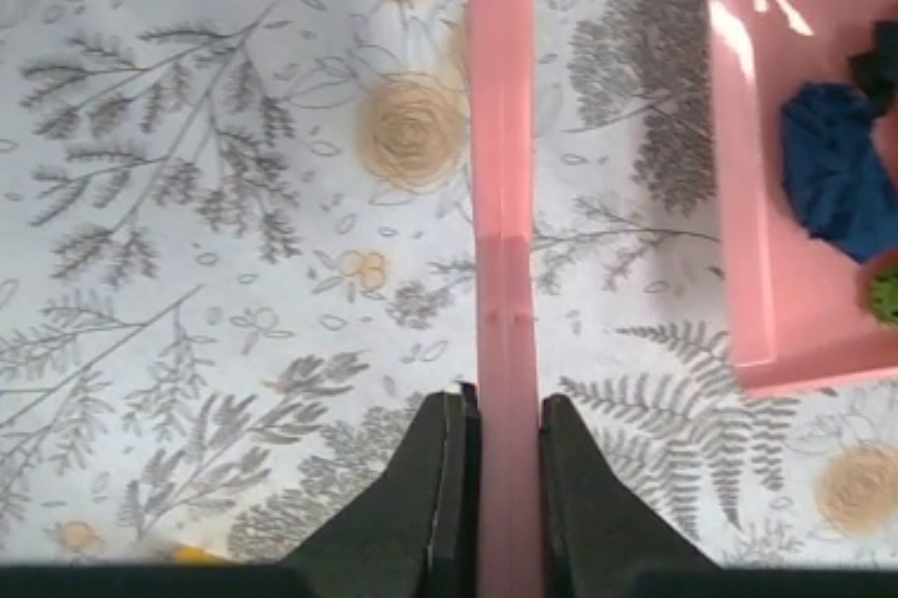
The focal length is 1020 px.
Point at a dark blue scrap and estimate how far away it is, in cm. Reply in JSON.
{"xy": [842, 195], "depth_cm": 33.3}
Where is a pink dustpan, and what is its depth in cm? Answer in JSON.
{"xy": [802, 1], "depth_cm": 34.1}
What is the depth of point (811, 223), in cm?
33.5
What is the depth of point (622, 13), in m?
0.37
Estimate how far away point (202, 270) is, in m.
0.36
